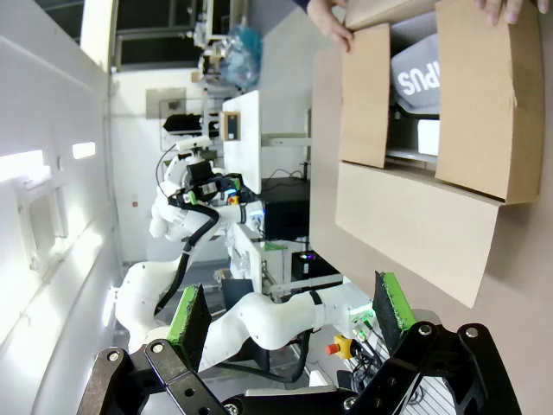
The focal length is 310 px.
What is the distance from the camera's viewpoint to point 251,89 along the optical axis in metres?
4.111

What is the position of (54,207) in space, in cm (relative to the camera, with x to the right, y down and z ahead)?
(-225.8, -7.0, 262.4)

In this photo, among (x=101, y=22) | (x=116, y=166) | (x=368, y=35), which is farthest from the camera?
(x=116, y=166)

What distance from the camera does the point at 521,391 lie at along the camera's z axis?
0.298m

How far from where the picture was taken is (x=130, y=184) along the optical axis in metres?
5.231

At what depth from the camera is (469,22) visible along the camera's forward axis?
257 mm

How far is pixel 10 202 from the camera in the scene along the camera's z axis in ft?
5.821

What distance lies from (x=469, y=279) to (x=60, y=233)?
352.1 centimetres

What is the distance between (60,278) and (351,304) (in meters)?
2.998

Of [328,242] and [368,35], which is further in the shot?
[328,242]

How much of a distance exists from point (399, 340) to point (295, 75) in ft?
10.138

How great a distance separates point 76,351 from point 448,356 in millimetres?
3770

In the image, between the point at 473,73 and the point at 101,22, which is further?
the point at 101,22

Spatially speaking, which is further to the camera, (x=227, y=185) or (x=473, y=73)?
(x=227, y=185)

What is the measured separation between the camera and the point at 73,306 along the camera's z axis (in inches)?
114.51

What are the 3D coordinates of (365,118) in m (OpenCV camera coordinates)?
(0.147, -0.161, 0.494)

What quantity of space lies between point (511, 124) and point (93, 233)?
15.130ft

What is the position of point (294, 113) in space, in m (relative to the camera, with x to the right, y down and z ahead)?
(0.169, -0.988, 2.962)

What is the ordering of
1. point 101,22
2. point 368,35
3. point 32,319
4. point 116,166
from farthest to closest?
1. point 116,166
2. point 101,22
3. point 32,319
4. point 368,35

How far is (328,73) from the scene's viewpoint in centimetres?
77.4

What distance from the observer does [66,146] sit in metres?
3.032

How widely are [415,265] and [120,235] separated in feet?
19.368

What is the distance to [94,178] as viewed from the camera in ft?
13.625
